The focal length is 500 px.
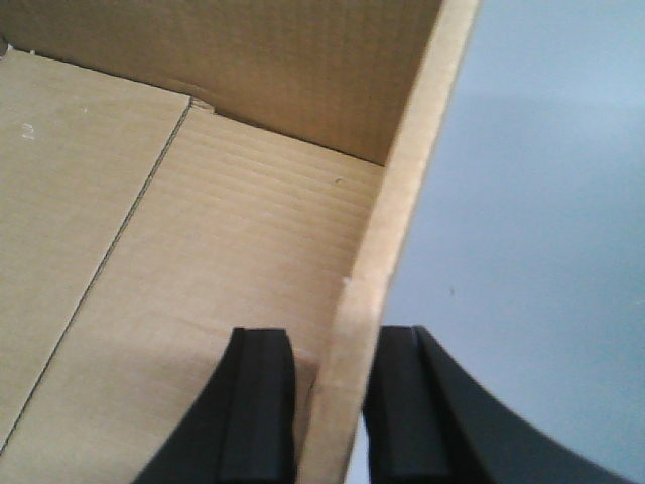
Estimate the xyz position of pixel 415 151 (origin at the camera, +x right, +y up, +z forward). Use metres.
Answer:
(0.018, 0.014, 0.093)

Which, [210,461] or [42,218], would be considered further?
[42,218]

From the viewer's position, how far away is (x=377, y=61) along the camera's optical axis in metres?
0.217

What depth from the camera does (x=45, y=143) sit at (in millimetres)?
317

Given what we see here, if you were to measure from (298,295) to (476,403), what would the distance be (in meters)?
0.206

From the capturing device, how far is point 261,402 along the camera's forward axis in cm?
8.1

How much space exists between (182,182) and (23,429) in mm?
156

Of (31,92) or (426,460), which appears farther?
(31,92)

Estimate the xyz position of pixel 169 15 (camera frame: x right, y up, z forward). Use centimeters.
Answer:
(-7.6, 10.6, 25.3)

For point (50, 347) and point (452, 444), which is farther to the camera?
point (50, 347)

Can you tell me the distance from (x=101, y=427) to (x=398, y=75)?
22.7cm

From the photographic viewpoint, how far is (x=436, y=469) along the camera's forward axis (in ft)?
0.230

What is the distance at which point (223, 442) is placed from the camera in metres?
0.073

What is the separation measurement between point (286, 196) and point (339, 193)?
3.2 cm

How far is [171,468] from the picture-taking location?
6.7 cm

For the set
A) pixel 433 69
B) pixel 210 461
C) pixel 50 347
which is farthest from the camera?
pixel 50 347

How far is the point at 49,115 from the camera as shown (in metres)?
0.324

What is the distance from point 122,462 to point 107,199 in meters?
0.147

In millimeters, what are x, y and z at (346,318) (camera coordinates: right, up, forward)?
(4, -15, 82)

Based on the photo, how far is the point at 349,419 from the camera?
0.077 m

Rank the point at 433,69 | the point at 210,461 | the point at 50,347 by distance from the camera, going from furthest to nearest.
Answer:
the point at 50,347
the point at 433,69
the point at 210,461

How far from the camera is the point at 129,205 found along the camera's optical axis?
0.303 metres

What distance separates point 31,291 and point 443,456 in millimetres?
277
